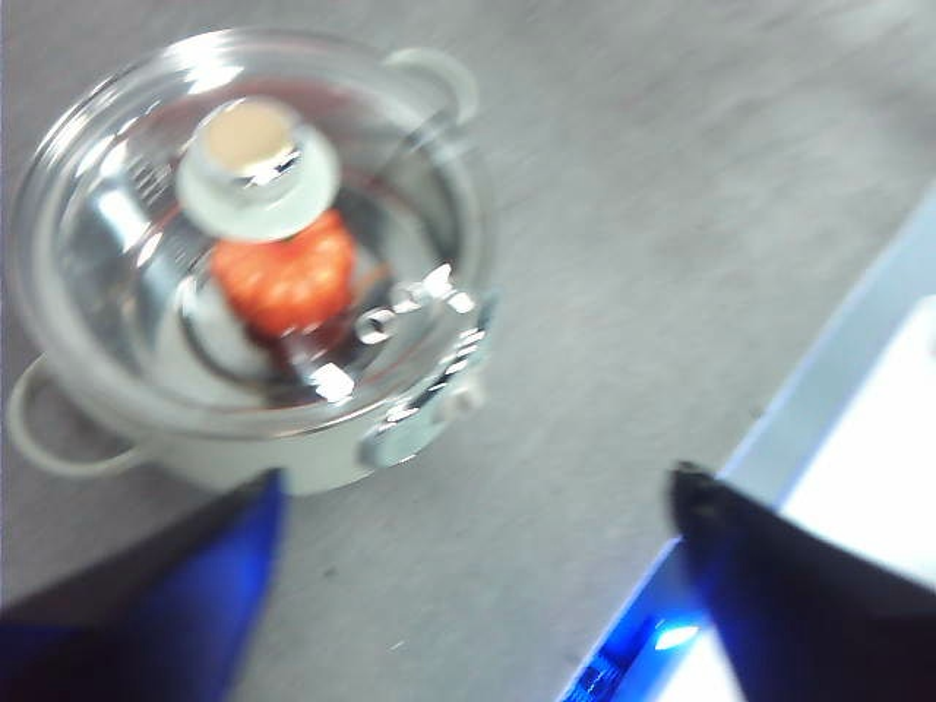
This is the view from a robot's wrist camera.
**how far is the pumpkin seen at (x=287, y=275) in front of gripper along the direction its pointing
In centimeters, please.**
26.2 cm

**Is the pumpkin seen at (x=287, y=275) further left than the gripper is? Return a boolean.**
true

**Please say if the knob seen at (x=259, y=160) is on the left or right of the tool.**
left

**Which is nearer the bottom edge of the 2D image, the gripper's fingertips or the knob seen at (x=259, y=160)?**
the gripper's fingertips

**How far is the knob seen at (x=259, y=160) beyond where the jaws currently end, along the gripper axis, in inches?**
7.6 in

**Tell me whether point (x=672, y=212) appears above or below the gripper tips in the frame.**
above

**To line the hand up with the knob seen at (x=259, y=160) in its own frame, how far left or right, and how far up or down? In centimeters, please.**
left 9.7 cm and up 4.8 cm

